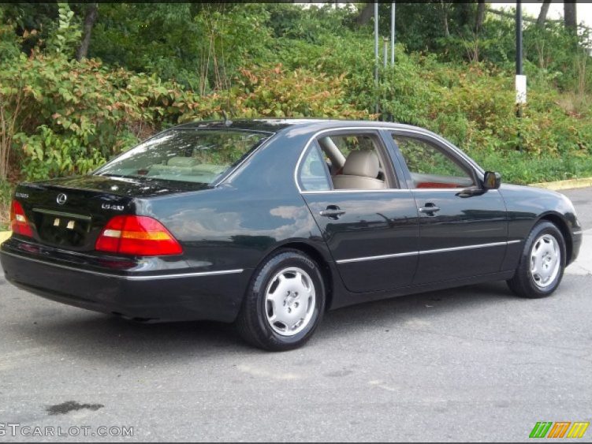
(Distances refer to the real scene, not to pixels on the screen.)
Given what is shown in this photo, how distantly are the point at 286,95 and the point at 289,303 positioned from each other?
9115mm

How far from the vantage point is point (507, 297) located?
7.65 m

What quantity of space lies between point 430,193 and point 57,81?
21.1 ft

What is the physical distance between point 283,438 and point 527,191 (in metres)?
4.05

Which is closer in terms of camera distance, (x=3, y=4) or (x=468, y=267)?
(x=468, y=267)

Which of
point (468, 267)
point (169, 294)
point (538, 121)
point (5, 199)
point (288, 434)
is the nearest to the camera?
point (288, 434)

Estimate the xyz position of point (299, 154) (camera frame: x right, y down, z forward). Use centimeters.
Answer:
(3, -46, 595)

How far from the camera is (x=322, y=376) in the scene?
5.23m

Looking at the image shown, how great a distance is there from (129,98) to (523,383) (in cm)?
852

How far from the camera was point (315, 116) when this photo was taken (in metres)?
14.5

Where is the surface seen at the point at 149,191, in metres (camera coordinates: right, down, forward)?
(-0.89, -0.19, 5.36)

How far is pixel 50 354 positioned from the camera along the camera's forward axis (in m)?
5.61

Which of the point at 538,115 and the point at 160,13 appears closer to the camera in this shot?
the point at 160,13

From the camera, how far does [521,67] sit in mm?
20207

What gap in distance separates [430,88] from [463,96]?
90cm

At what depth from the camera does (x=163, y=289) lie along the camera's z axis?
508 centimetres

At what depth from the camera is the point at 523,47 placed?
31288 mm

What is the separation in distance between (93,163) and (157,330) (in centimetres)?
592

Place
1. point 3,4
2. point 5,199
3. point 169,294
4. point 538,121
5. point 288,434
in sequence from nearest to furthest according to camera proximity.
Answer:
point 288,434, point 169,294, point 5,199, point 3,4, point 538,121

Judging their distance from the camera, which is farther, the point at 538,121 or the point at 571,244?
the point at 538,121

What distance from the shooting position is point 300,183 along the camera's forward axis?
5.86 meters

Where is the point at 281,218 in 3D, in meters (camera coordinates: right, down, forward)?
(-0.09, -0.02, 5.58)

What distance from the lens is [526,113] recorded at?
22.3 metres
